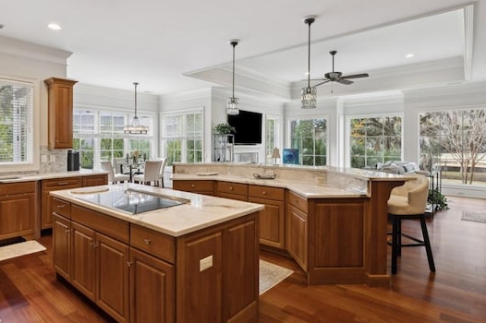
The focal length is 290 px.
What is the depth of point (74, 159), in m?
4.926
